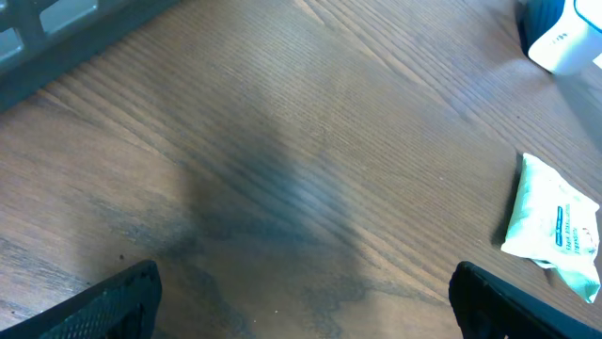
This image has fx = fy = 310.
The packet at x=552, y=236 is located 25.0 centimetres from the end effector's fingertips.
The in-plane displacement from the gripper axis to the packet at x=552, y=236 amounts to 20.0 centimetres right and 8.3 centimetres down.
